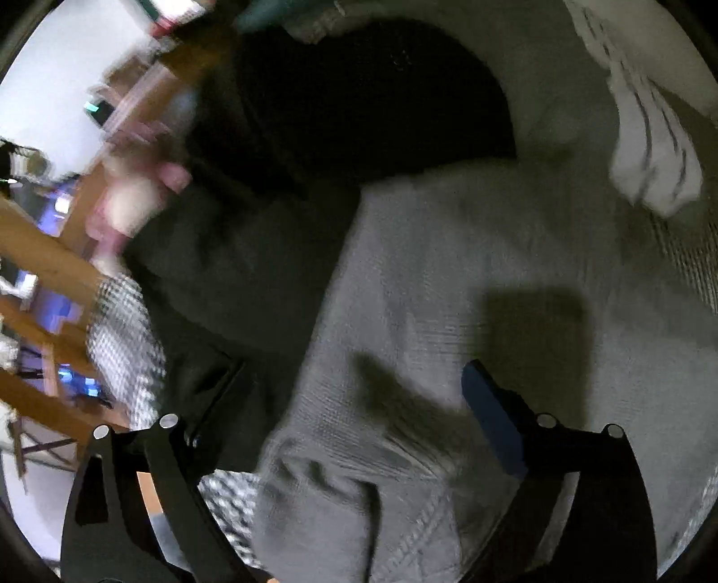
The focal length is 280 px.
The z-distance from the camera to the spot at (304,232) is 26.1 cm.
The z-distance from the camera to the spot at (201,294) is 27.5 cm.
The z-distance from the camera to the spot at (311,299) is 23.6 cm.
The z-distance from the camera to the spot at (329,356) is 18.8 cm.
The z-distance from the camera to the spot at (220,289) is 26.9 cm.
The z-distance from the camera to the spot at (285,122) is 27.0 cm.
